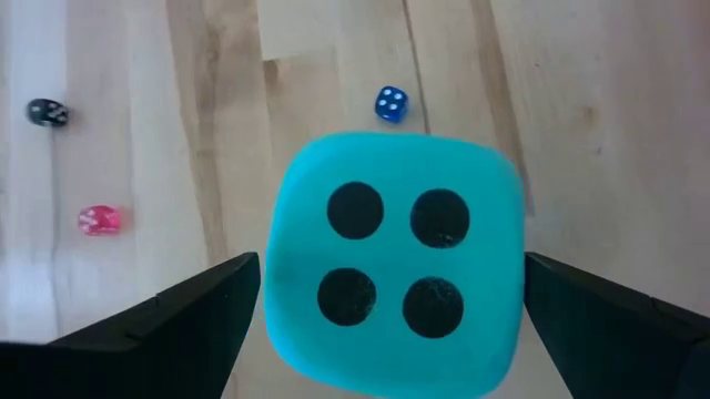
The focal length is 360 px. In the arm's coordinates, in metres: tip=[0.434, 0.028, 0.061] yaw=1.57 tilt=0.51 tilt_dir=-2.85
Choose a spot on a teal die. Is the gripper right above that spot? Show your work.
Teal die: at (391, 264)
Where the gripper would land: (391, 265)
Offset right in the picture ≈ 0.001 m
Offset up in the picture ≈ 0.000 m
Picture right, in the arm's axes = (cos(yaw), sin(yaw)) = (cos(1.57), sin(1.57)) = (0.001, 1.000)
Picture up, in the arm's axes = (-sin(yaw), cos(yaw)) = (-1.000, 0.001)
Move = offset right × picture right + offset up × picture up = 0.001 × (0.001, 1.000) + 0.000 × (-1.000, 0.001) = (0.000, 0.001) m
Target = tip + move = (0.434, 0.028) + (0.000, 0.001) = (0.434, 0.029) m
Length of the move = √(0.000² + 0.001²) = 0.001 m
Lined up (within 0.02 m)? 0.001 < 0.02, so yes
